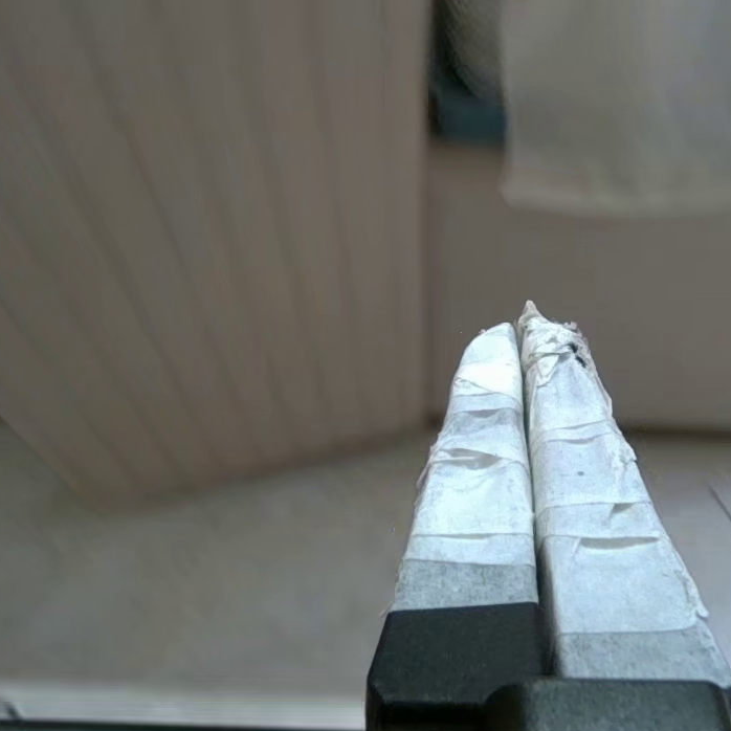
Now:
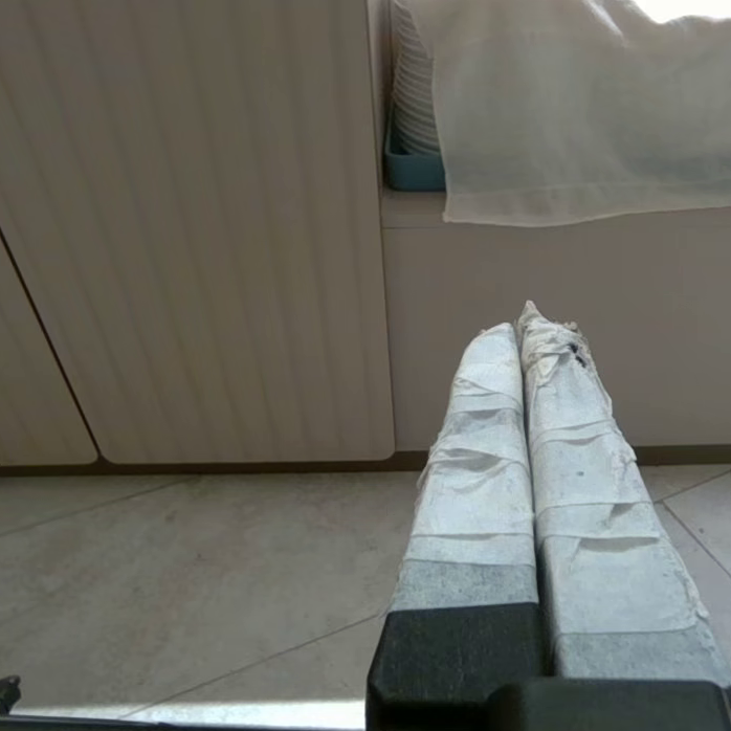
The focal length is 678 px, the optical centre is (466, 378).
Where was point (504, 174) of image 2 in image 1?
[584, 134]
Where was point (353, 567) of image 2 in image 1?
[375, 543]
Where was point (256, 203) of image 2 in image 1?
[265, 165]
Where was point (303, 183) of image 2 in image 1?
[325, 145]
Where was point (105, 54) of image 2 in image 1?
out of view
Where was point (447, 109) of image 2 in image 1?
[518, 43]
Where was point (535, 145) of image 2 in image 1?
[629, 98]
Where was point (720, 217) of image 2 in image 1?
out of view
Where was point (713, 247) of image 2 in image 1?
out of view
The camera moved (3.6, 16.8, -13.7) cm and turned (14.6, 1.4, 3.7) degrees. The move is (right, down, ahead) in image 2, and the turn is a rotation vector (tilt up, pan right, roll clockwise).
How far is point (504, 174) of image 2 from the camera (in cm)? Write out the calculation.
In image 1: (584, 134)
Lens distortion: small
Corrected for the turn = (584, 134) rotated by (-14.6, -1.4, -3.7) degrees = (551, 311)
Shift in y = 311 − 174 = 137 px
Pixels from centre = 311 − 378 = -67 px
Depth = (focal length × move down − pixels from centre × move ahead) / shift = (678 × 16.8 − (-67) × (-13.7)) / 137 = (11390.4 − 917.9) / 137 = 10472.5 / 137 = 76.4 cm
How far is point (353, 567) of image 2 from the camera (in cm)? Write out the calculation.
In image 1: (375, 543)
Lens distortion: small
Corrected for the turn = (375, 543) rotated by (-14.6, -1.4, -3.7) degrees = (366, 751)
Shift in y = 751 − 567 = 184 px
Pixels from centre = 751 − 378 = 373 px
Depth = (focal length × move down − pixels from centre × move ahead) / shift = (678 × 16.8 − 373 × (-13.7)) / 184 = (11390.4 − (-5110.1)) / 184 = 16500.5 / 184 = 89.7 cm
